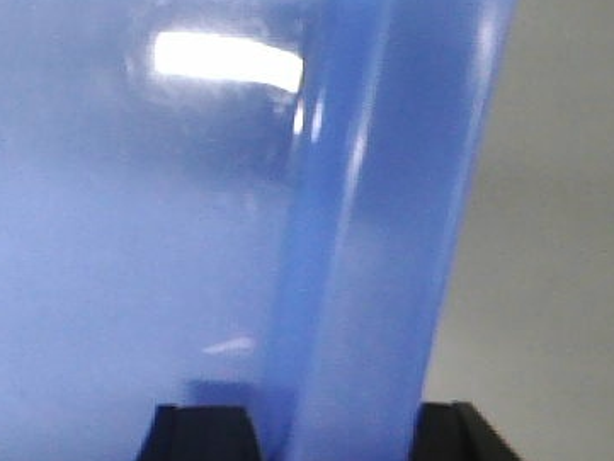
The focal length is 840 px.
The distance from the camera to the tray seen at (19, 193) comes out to 13.0cm.
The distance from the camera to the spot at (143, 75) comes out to 12.9cm.
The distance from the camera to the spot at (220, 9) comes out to 12.7cm.
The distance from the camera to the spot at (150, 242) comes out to 13.1cm.
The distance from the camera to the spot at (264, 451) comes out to 10.3cm.
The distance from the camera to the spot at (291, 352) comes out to 12.1cm.
